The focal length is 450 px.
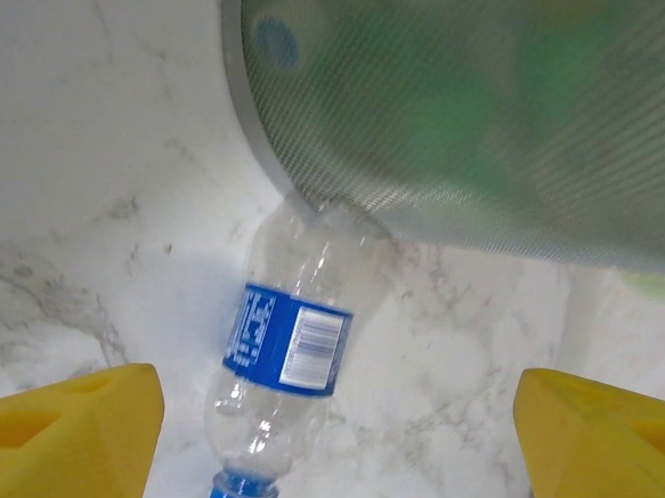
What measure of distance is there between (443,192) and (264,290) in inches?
3.57

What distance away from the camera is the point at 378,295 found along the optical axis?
326mm

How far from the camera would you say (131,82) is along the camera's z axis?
7.47 inches

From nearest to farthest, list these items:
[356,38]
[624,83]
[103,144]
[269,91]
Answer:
[624,83] < [356,38] < [103,144] < [269,91]

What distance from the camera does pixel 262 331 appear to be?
0.200 m

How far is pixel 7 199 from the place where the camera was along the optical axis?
161 millimetres

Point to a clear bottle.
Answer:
(284, 360)

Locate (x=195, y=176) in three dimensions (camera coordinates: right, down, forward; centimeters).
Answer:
(-6.6, -3.5, 21.4)

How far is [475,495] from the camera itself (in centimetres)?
47.3

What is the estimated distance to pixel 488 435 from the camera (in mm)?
488

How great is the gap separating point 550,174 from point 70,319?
186 mm

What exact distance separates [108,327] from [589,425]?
0.182 m

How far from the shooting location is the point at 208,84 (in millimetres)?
216

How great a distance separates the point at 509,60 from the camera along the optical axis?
126mm

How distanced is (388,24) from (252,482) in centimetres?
20.1

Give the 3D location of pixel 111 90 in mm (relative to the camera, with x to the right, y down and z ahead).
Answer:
(-92, -66, 184)

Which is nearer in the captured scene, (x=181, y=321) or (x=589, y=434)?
(x=589, y=434)

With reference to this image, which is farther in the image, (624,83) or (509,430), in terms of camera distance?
(509,430)
